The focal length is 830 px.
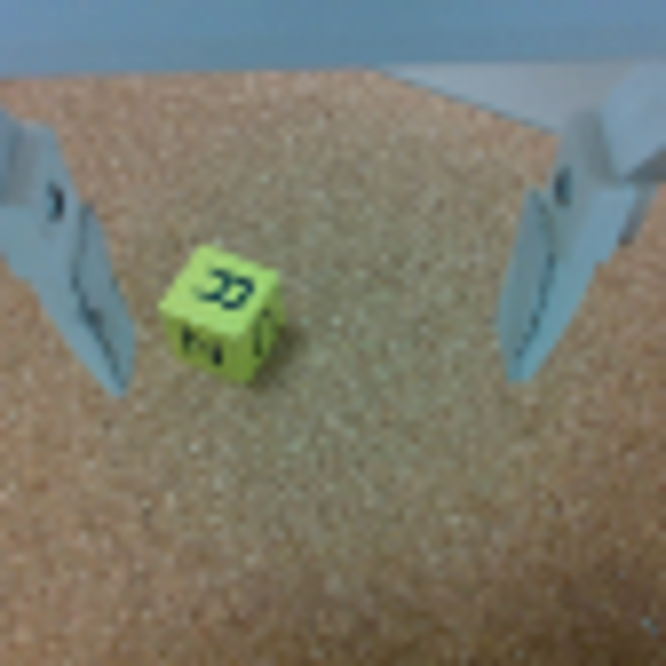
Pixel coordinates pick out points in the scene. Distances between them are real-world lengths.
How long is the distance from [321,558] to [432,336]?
0.10m

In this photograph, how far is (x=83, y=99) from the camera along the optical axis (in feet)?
1.37

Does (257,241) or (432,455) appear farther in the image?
(257,241)

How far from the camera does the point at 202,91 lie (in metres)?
0.42

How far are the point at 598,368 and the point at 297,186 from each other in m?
0.16

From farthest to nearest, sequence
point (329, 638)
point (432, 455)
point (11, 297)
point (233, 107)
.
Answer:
point (233, 107) > point (11, 297) > point (432, 455) > point (329, 638)

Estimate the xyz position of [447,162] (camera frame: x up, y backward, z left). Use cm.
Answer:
(8.3, -40.0, -5.1)

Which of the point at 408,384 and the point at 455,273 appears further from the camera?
the point at 455,273

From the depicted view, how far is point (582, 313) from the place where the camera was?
353 millimetres

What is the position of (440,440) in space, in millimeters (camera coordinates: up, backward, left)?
(-40, -319, -38)

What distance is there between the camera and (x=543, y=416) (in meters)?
0.33

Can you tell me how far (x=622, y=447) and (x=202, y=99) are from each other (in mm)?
259

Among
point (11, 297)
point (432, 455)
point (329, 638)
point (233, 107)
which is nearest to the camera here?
point (329, 638)

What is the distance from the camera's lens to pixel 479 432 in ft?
1.05

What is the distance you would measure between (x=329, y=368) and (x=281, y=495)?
57 millimetres

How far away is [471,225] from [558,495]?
13.1 cm

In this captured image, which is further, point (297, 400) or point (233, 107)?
point (233, 107)

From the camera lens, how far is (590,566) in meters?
0.29

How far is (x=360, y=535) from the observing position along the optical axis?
0.977 ft

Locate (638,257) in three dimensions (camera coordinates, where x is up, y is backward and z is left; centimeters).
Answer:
(3.4, -37.1, -13.1)

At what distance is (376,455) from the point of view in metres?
0.32

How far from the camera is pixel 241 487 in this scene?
307 millimetres

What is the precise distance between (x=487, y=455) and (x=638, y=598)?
0.07 m
